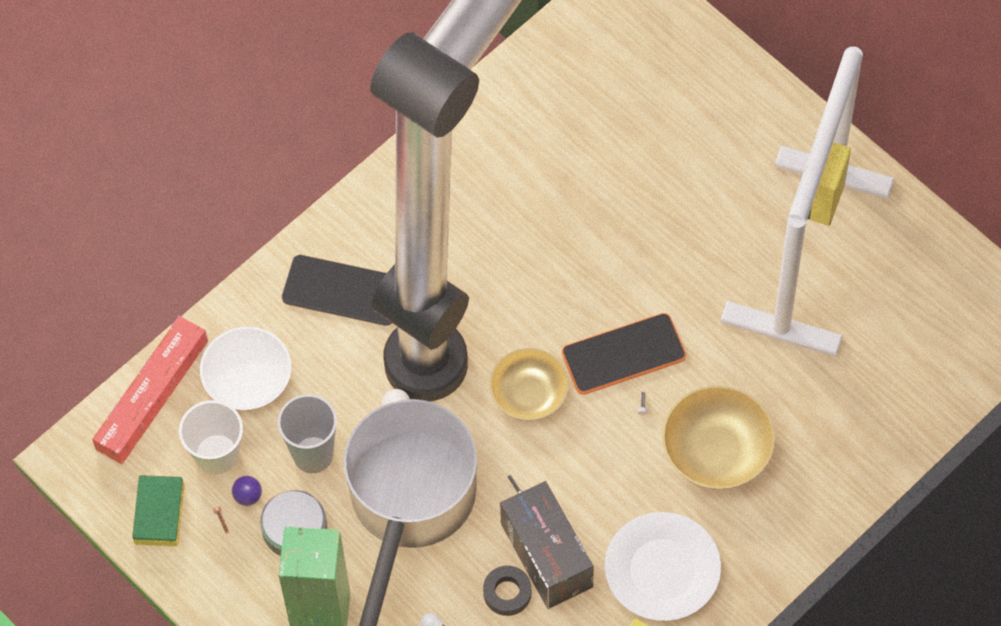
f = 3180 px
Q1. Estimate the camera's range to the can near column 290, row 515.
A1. 4.10 metres

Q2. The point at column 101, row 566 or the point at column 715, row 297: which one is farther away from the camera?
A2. the point at column 101, row 566

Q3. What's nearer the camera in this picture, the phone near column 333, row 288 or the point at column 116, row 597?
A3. the phone near column 333, row 288

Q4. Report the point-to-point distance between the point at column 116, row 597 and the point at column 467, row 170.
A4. 1.08 metres

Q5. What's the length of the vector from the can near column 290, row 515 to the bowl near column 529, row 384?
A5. 0.37 metres

